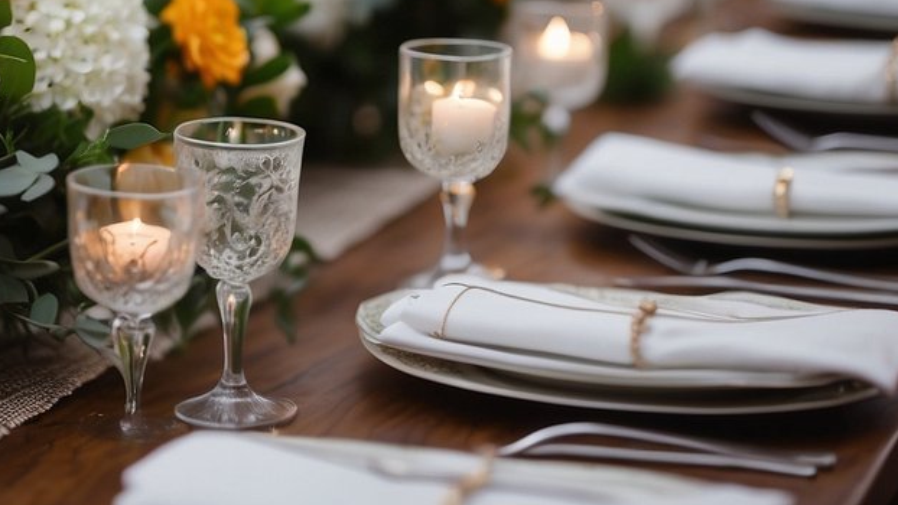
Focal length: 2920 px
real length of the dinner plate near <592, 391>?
0.25 metres

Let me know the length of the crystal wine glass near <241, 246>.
0.15 metres

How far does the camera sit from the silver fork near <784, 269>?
1.62 metres

